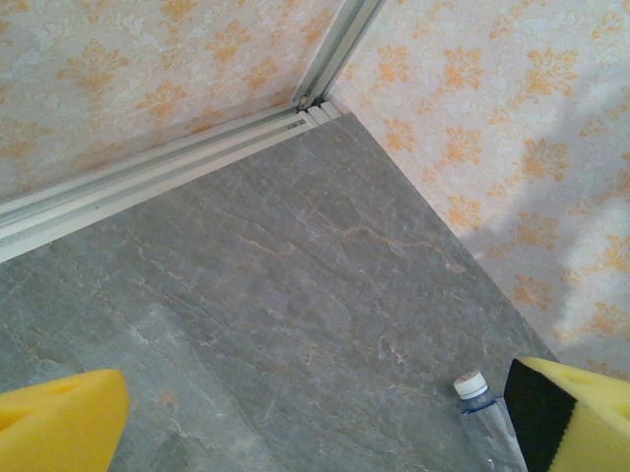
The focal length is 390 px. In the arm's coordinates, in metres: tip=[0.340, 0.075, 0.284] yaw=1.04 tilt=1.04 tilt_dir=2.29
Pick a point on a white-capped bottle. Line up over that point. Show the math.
White-capped bottle: pixel (480, 398)
Where the gripper would land: (159, 430)
Offset right in the image ≈ 0.310 m
Offset up in the image ≈ 0.033 m
Image right, in the arm's axes = (cos(yaw), sin(yaw)) = (cos(1.04), sin(1.04)) = (0.506, 0.862)
Image up, in the arm's axes = (-sin(yaw), cos(yaw)) = (-0.862, 0.506)
Move = offset right × image right + offset up × image up = 0.310 × (0.506, 0.862) + 0.033 × (-0.862, 0.506) = (0.128, 0.284) m
Goal = tip + move = (0.340, 0.075) + (0.128, 0.284) = (0.468, 0.359) m
Distance to move = √(0.128² + 0.284²) = 0.312 m
Lined up to begin with (within 0.02 m)? 0.312 ≥ 0.02, so no
